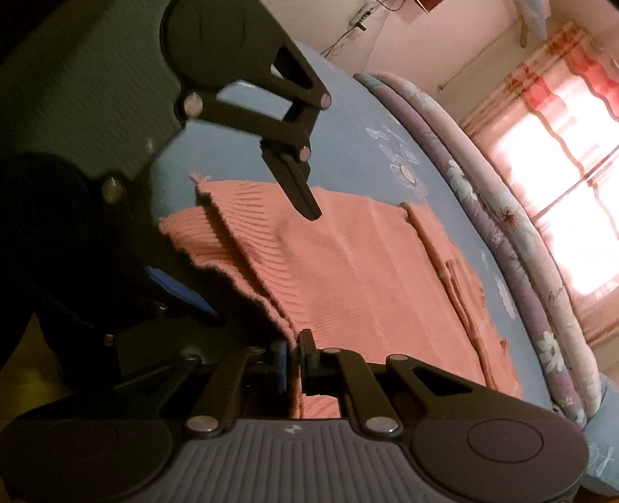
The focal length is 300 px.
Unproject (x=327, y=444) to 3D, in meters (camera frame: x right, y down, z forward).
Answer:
(0.004, 0.035, 0.047)

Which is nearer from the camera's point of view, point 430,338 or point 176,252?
point 176,252

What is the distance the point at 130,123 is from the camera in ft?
0.23

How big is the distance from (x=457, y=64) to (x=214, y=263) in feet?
8.95

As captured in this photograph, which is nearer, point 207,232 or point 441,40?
point 207,232

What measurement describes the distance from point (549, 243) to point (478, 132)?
109.8cm

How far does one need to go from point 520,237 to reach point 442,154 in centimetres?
43.2

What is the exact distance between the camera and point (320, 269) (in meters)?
0.25

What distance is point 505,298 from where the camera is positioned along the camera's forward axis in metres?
0.74

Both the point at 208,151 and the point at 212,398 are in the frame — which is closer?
the point at 212,398

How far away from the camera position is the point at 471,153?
3.326ft

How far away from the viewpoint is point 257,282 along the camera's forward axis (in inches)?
7.01

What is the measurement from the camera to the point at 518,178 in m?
2.00

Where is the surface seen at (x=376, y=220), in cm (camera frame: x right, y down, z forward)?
(8.1, -3.8, 36.2)

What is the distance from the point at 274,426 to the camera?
5.2 cm

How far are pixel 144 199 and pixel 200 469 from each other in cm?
18.8

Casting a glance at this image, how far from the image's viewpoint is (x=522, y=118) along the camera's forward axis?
190.3cm
